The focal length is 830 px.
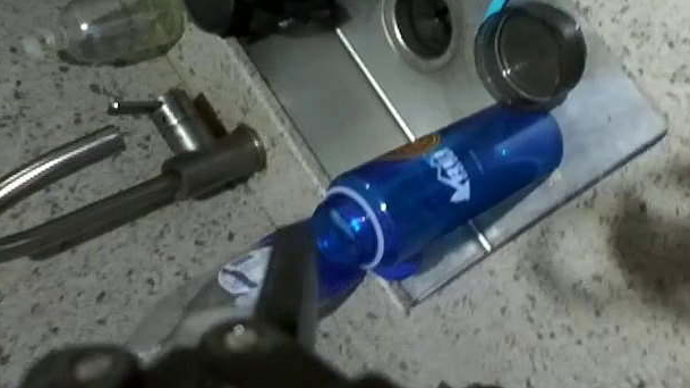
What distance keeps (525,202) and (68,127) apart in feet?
1.751

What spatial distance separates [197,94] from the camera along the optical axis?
1.063 meters

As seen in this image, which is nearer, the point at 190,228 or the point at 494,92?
the point at 494,92

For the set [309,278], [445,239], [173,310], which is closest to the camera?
[309,278]

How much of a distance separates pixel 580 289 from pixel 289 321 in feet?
2.008

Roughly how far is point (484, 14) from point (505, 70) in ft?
0.248

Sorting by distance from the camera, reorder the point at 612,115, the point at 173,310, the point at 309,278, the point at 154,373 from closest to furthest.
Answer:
the point at 154,373
the point at 309,278
the point at 612,115
the point at 173,310

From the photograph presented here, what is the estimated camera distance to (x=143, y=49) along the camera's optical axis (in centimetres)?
105.5

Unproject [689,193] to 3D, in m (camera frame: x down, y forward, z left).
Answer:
(0.000, 0.585, -0.246)

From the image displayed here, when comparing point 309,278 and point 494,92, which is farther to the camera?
point 494,92

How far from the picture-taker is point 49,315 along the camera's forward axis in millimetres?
867

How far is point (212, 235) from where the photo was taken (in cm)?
99.6

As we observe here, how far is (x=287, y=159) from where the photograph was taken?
96.9 cm

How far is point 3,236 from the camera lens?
79.5 centimetres

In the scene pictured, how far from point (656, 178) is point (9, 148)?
2.251ft

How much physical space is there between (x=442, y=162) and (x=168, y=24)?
480 millimetres

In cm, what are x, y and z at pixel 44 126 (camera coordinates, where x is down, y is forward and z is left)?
(-7.8, 96.5, 34.2)

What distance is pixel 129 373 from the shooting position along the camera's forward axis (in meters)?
0.110

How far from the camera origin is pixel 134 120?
101.1 cm

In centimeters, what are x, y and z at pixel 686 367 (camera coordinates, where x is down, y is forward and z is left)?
(13.4, 64.2, -26.6)

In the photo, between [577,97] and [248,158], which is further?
[248,158]

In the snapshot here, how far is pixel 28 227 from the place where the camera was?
847 millimetres

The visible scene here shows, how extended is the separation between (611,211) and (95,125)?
0.619 metres
